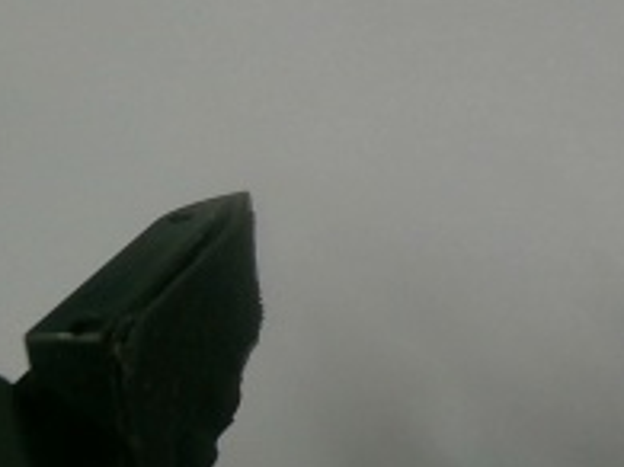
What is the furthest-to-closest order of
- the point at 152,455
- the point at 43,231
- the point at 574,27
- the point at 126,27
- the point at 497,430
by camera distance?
the point at 126,27, the point at 574,27, the point at 43,231, the point at 497,430, the point at 152,455

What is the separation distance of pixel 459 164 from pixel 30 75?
147mm

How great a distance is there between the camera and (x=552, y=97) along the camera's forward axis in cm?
21.4

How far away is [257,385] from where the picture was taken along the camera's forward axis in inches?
6.72

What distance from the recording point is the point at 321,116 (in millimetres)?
222

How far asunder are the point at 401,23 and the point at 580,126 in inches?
3.04

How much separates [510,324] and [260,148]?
93 millimetres

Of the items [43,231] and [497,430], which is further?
[43,231]

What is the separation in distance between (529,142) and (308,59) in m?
0.08

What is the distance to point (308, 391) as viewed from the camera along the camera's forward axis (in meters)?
0.17

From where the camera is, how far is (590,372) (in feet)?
0.52

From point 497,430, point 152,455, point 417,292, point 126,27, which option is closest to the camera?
point 152,455

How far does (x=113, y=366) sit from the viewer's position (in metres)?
0.07

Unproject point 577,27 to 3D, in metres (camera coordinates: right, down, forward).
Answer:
(0.095, -0.074, 0.234)

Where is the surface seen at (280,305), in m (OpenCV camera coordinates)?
(-0.007, 0.018, 0.183)

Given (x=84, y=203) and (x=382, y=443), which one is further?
(x=84, y=203)

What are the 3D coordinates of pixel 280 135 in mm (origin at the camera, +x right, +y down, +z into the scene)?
(-9, -30, 219)

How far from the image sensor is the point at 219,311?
87mm

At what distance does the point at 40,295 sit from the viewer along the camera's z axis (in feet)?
0.64

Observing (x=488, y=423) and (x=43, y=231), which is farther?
(x=43, y=231)

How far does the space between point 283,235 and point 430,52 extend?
0.09m

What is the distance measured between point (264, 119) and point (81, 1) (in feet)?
0.32

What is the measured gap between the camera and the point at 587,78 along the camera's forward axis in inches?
8.57
